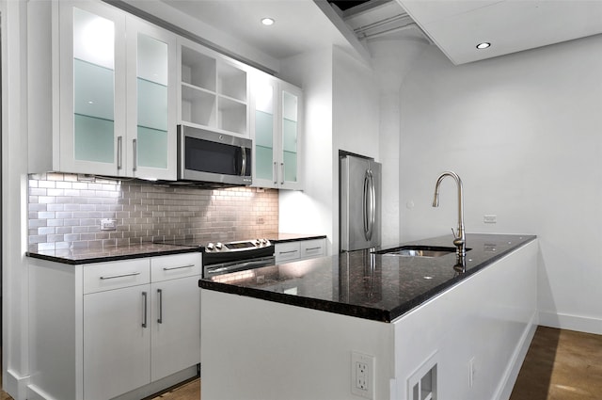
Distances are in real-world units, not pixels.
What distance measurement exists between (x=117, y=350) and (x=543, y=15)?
13.5 feet

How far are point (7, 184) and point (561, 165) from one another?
15.9ft

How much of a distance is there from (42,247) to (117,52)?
136cm

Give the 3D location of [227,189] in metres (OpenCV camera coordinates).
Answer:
(-0.75, -0.10, 3.95)

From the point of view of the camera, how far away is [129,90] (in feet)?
8.79

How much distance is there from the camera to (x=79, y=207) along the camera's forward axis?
8.91ft

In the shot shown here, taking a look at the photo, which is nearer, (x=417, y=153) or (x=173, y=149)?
(x=173, y=149)

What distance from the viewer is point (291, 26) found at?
368 centimetres

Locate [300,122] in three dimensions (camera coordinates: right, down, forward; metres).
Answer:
(-0.01, -0.85, 4.33)

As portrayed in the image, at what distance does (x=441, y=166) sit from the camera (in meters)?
4.80

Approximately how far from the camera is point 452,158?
472cm

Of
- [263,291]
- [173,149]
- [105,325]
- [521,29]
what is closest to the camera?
[263,291]

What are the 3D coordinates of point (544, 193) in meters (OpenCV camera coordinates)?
(2.59, -0.07, 4.16)

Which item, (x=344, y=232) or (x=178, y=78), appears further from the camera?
(x=344, y=232)

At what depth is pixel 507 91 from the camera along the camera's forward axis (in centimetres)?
438

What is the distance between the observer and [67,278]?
2.14 m

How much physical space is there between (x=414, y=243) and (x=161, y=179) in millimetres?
2024

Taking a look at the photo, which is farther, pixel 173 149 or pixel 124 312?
pixel 173 149

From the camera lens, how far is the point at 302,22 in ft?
11.8

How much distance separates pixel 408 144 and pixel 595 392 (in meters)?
3.22

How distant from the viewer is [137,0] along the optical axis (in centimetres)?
303

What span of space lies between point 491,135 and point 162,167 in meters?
3.61

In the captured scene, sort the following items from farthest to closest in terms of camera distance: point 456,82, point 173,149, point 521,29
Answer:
point 456,82 → point 521,29 → point 173,149
